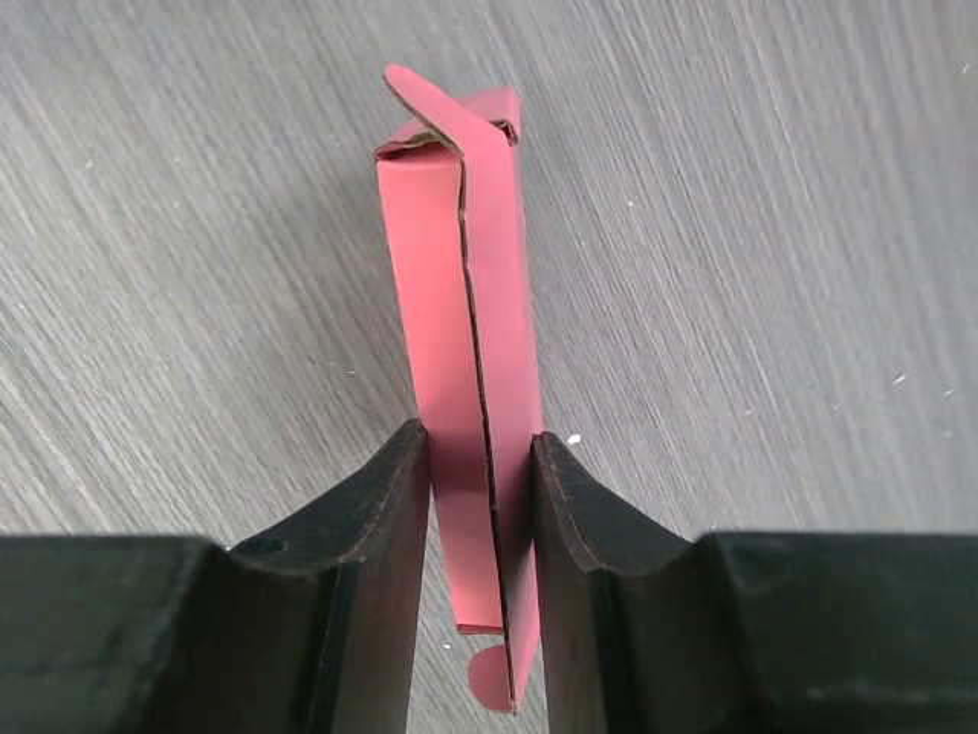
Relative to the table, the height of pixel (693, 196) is 0.0 centimeters.
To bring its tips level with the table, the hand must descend 7.6 centimeters.
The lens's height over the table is 21.7 centimeters.
